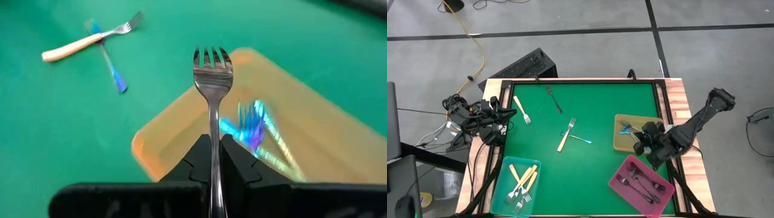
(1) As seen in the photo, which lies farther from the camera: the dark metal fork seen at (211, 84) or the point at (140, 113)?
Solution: point at (140, 113)
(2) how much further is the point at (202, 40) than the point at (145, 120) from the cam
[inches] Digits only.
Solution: 2.3
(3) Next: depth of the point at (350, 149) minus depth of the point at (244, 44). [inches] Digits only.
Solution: -3.8
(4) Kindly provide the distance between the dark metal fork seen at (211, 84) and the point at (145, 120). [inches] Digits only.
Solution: 8.0
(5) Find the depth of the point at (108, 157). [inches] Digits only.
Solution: 10.7
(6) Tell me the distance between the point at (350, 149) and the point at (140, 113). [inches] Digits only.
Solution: 11.2
